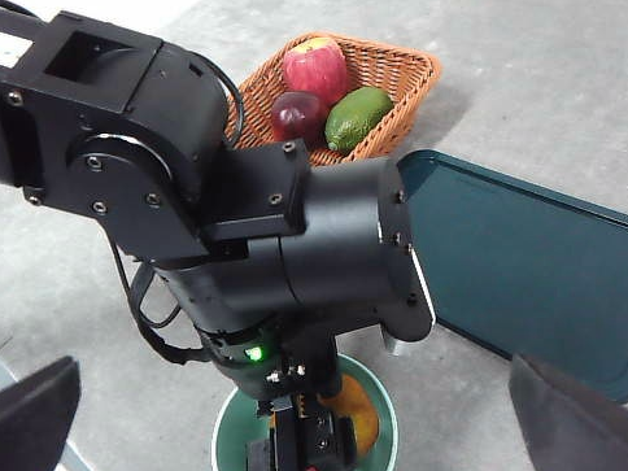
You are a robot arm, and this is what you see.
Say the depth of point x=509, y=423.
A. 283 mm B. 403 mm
B
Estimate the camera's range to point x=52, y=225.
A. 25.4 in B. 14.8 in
A
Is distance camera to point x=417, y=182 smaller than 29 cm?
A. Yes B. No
B
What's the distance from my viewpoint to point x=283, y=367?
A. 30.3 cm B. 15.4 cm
A
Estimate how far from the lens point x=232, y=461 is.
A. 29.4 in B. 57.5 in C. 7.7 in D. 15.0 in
D
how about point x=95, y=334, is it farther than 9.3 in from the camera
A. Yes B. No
A
